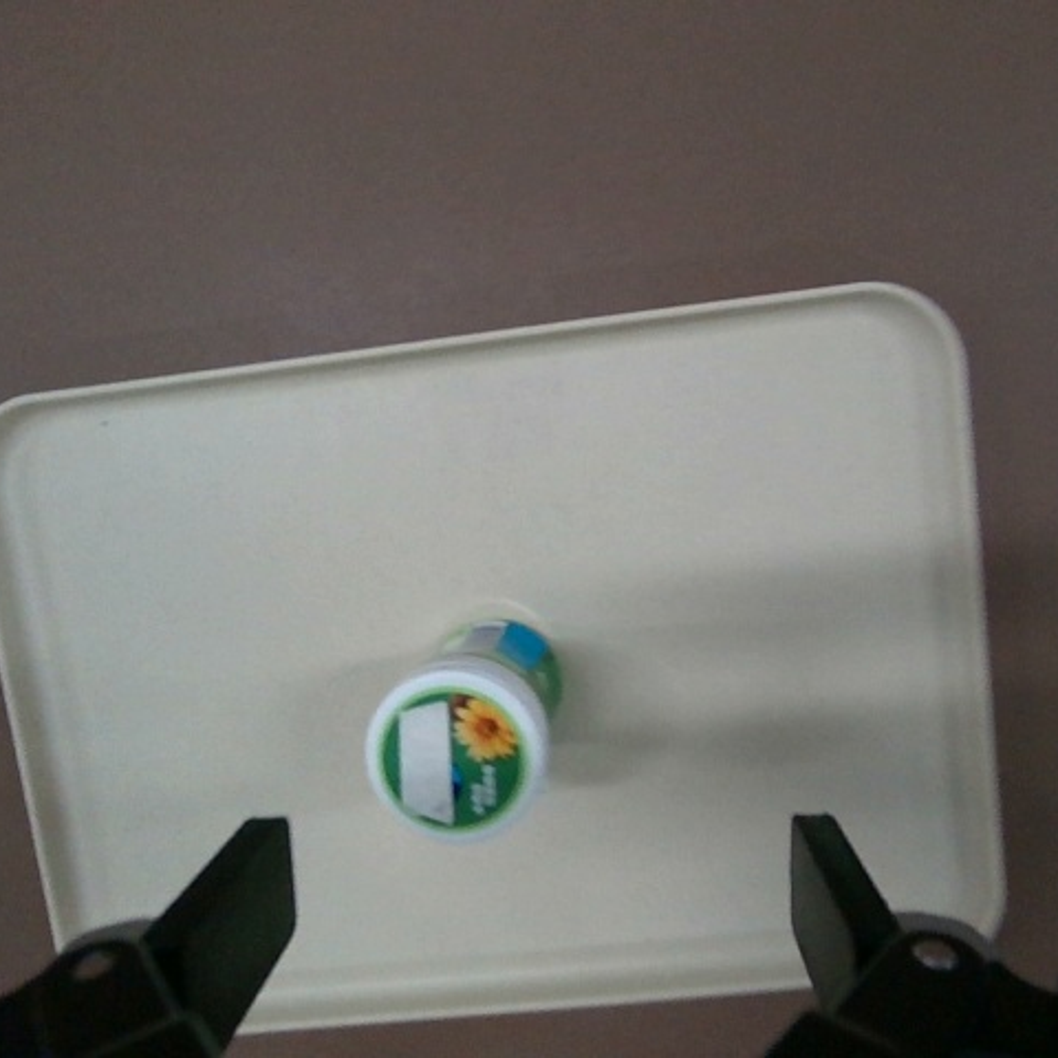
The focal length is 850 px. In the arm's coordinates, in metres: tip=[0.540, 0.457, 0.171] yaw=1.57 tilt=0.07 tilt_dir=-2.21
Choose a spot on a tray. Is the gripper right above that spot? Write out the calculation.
Tray: at (765, 508)
Spot straight below the gripper: (601, 627)
Error right in the picture: about 0.063 m
Error up in the picture: about 0.046 m
Picture right, in the arm's axes = (cos(yaw), sin(yaw)) = (cos(1.57), sin(1.57)) = (0.001, 1.000)
Picture up, in the arm's axes = (-sin(yaw), cos(yaw)) = (-1.000, 0.001)
Move = error right * picture right + error up * picture up = 0.063 * (0.001, 1.000) + 0.046 * (-1.000, 0.001) = (-0.046, 0.063) m
Goal = tip + move = (0.540, 0.457) + (-0.046, 0.063) = (0.494, 0.520) m
Distance to move = sqrt((-0.046)^2 + 0.063^2) = 0.078 m
Lined up (within 0.02 m)? 0.078 >= 0.02, so no
